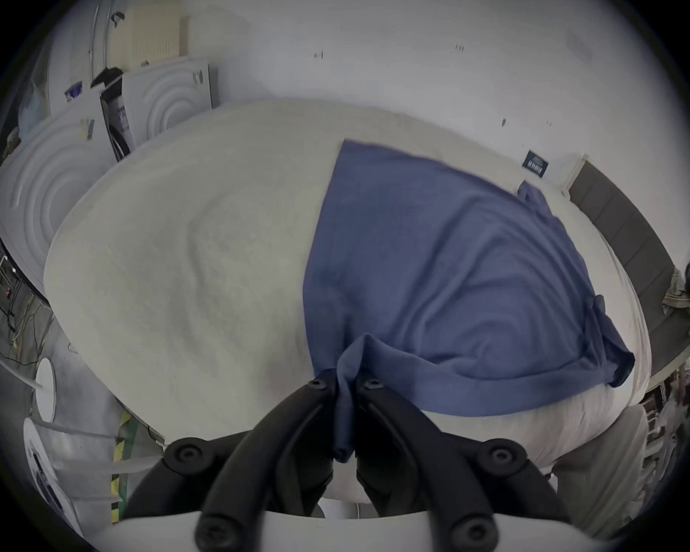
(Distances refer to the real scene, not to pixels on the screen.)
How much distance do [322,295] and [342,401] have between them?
4.13 inches

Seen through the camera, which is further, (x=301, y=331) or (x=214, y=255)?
(x=214, y=255)

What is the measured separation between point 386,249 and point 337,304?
8.7 centimetres

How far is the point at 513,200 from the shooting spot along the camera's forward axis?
0.371 metres

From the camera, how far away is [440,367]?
145 mm

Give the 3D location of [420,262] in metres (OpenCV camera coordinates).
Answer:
(0.081, -0.014, 0.219)

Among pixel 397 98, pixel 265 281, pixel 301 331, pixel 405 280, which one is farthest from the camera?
pixel 397 98

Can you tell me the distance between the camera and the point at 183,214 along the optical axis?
0.219 m

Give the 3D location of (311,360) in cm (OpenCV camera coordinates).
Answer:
(-2.6, 6.4, 15.0)

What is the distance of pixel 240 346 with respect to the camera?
147 mm

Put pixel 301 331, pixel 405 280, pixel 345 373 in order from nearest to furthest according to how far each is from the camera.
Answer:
pixel 345 373, pixel 301 331, pixel 405 280

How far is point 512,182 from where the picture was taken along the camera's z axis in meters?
0.482

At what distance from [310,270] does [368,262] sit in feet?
0.188

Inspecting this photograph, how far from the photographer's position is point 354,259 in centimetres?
20.9

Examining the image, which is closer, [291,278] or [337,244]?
[291,278]

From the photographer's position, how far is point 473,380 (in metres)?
0.146

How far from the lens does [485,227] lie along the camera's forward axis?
0.937 feet

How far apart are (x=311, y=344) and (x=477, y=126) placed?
1249 mm

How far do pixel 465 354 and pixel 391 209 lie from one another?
0.195m

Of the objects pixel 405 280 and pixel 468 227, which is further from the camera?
pixel 468 227

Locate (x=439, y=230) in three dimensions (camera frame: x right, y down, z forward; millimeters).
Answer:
(124, -59, 257)

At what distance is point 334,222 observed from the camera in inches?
9.30

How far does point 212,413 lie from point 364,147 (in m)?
0.468
